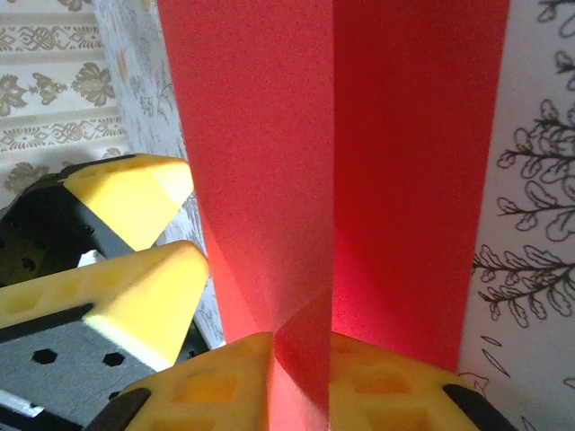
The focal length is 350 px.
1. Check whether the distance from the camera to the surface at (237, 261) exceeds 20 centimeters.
No.
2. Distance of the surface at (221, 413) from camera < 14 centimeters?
Yes.
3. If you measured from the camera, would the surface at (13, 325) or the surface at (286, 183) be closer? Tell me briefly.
The surface at (286, 183), it seems.
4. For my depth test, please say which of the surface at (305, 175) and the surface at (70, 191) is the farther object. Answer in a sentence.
That would be the surface at (70, 191).
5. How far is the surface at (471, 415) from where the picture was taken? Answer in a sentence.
I'd say 5.5 centimeters.
